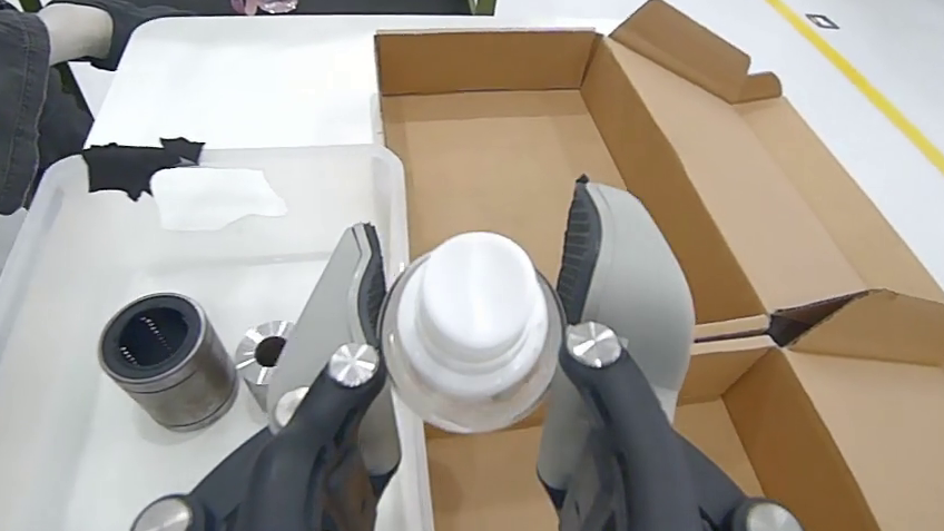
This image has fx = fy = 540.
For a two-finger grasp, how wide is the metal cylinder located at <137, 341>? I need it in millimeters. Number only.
49
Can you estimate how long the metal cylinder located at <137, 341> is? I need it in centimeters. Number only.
8
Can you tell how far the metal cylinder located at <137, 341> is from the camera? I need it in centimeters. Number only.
28
